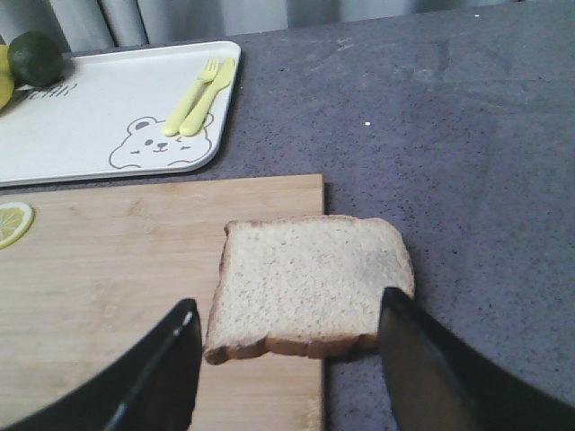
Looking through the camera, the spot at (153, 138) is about 19.9 in away.
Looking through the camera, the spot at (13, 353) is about 12.6 in away.
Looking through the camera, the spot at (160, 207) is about 15.9 in away.
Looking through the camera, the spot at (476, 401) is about 2.6 in away.
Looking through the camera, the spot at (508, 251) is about 13.3 in away.
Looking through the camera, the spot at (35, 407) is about 11.4 in away.
